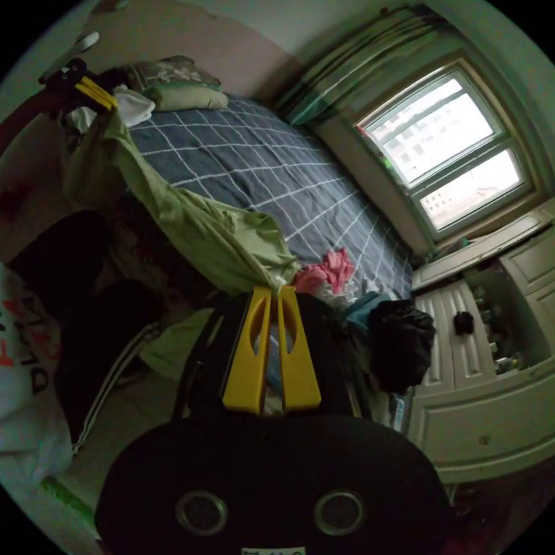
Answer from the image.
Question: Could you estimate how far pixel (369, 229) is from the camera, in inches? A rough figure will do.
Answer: 75in

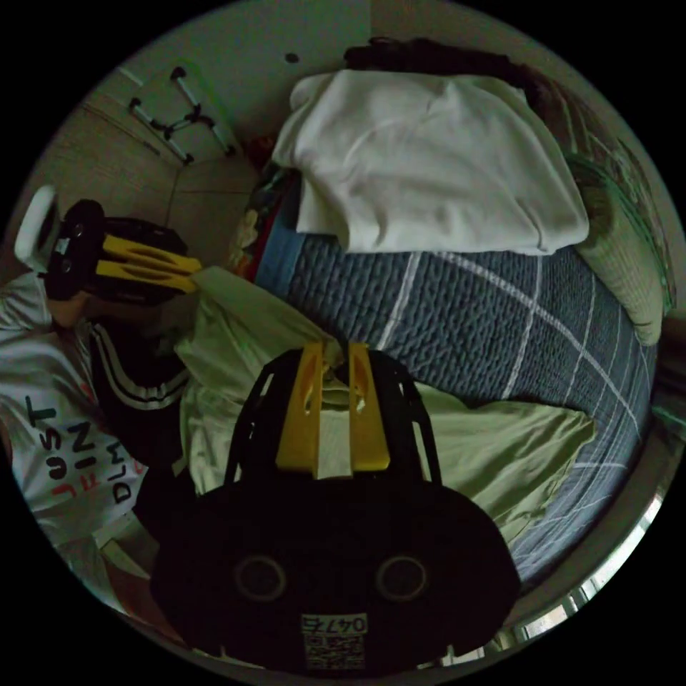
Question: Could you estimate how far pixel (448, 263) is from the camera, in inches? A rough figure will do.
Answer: 9in

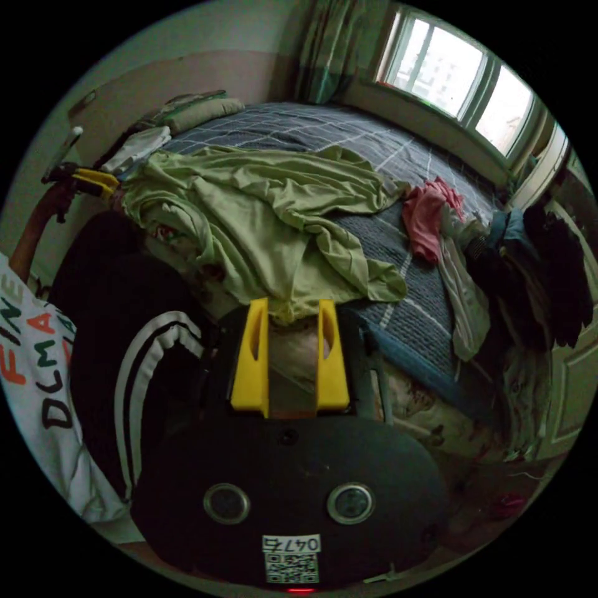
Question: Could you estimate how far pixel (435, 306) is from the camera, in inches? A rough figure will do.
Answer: 13in

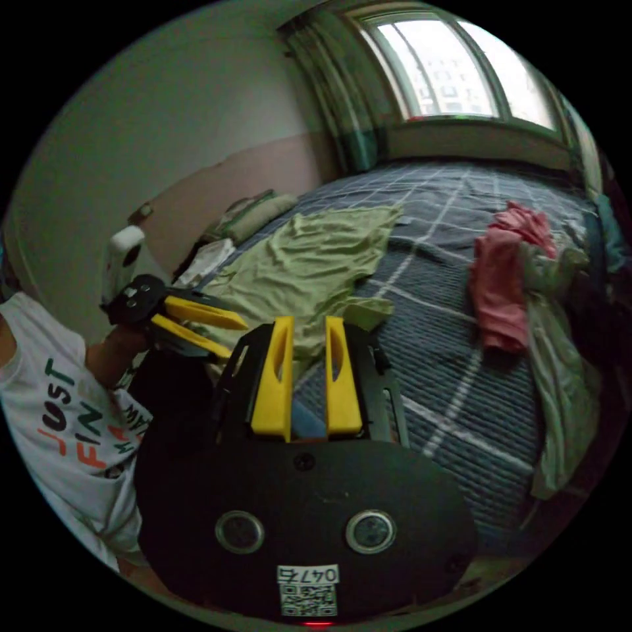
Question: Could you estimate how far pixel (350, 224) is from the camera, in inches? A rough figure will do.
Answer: 27in

